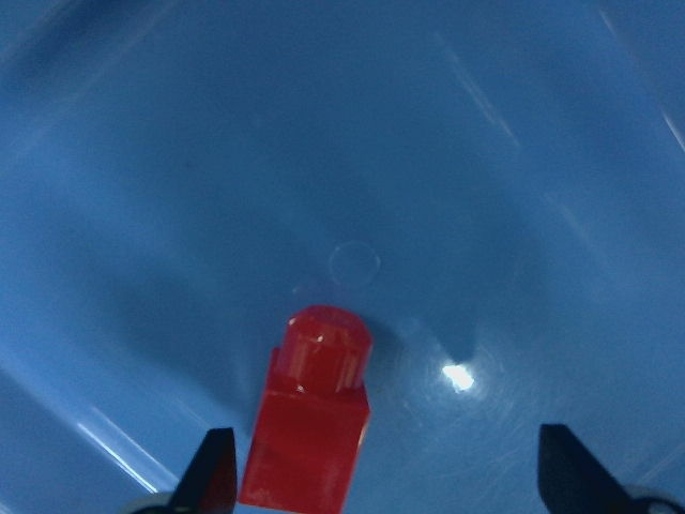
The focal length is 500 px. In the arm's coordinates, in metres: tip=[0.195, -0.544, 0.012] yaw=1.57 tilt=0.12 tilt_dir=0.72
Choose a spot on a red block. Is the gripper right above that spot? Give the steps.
Red block: at (313, 418)
Spot straight below the gripper: (377, 414)
Offset right in the image ≈ -0.023 m
Offset up in the image ≈ 0.016 m
Image right, in the arm's axes = (cos(yaw), sin(yaw)) = (cos(1.57), sin(1.57)) = (0.001, 1.000)
Image up, in the arm's axes = (-sin(yaw), cos(yaw)) = (-1.000, 0.001)
Move = offset right × image right + offset up × image up = -0.023 × (0.001, 1.000) + 0.016 × (-1.000, 0.001) = (-0.016, -0.023) m
Goal = tip + move = (0.195, -0.544) + (-0.016, -0.023) = (0.179, -0.567) m
Distance to move = √((-0.016)² + (-0.023)²) = 0.028 m
Lined up (within 0.02 m)? 0.028 ≥ 0.02, so no
